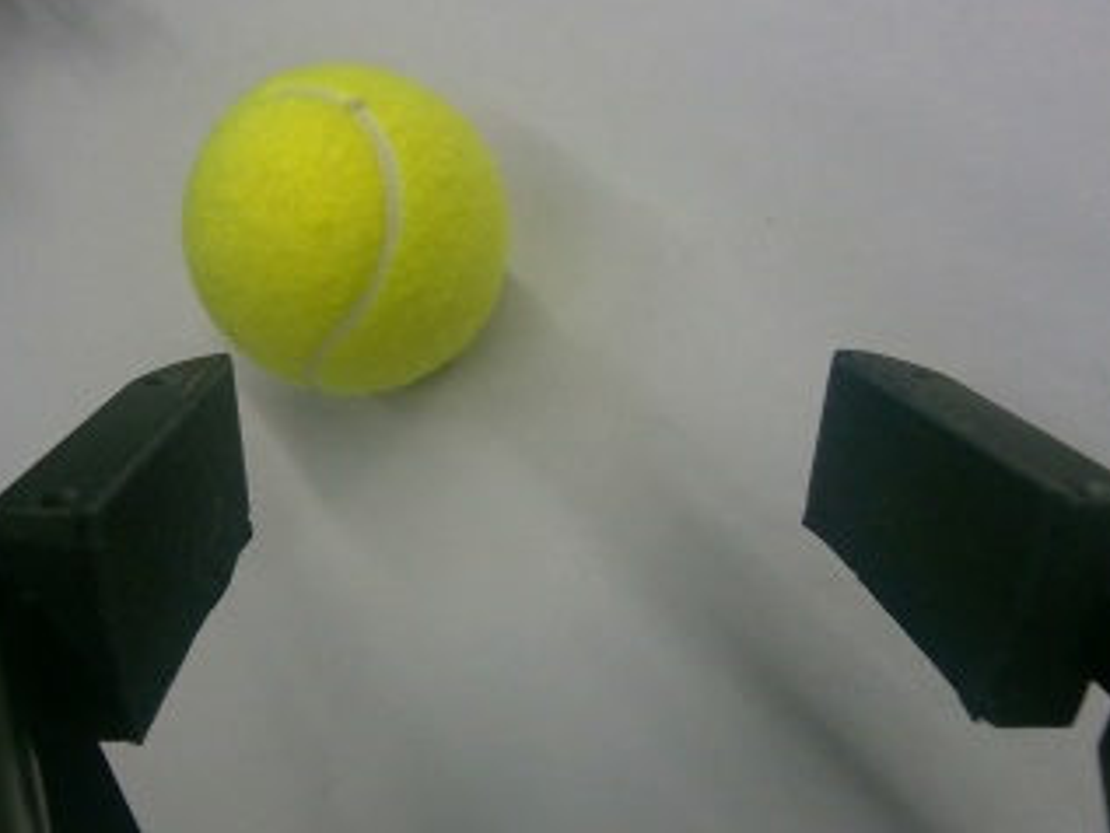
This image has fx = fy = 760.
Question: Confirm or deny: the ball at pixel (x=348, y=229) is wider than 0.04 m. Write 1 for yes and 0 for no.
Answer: 1

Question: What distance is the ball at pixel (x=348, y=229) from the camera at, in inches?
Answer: 5.1 in

